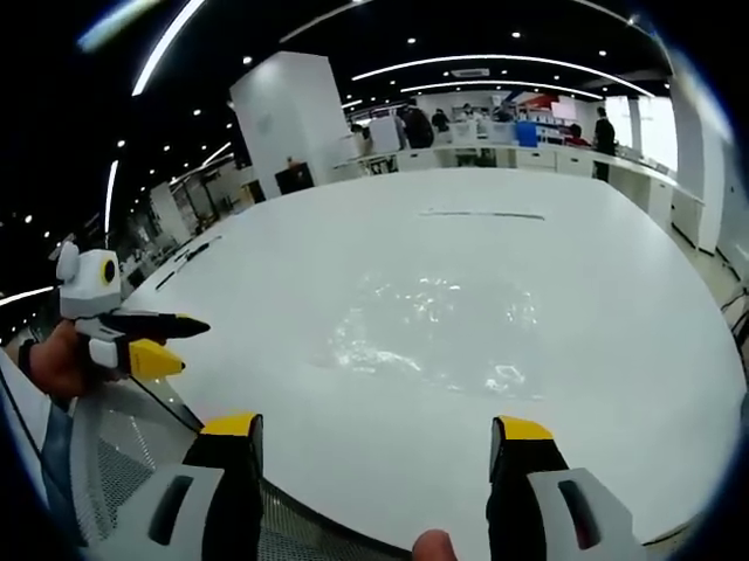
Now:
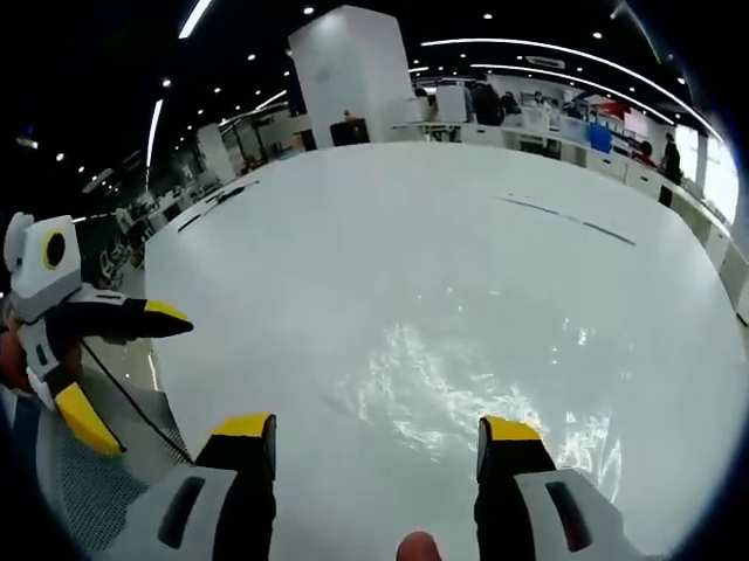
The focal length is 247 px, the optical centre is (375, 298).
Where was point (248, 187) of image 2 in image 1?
[212, 242]
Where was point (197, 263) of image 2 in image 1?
[184, 309]
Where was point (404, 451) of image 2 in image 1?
[367, 379]
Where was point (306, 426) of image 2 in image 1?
[299, 383]
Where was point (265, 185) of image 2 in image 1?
[227, 238]
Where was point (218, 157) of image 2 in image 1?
[171, 217]
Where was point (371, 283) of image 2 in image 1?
[329, 291]
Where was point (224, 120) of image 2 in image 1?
[174, 179]
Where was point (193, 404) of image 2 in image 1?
[209, 400]
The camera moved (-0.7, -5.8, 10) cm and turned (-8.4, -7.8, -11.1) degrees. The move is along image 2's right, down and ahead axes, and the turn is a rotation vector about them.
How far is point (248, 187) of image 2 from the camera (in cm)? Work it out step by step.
Same point in image 1: (212, 242)
Lens distortion: too large to triangulate
Depth ~ 90.2 cm
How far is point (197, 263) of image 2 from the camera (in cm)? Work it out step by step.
Same point in image 1: (184, 309)
Lens distortion: too large to triangulate
Depth ~ 43.1 cm
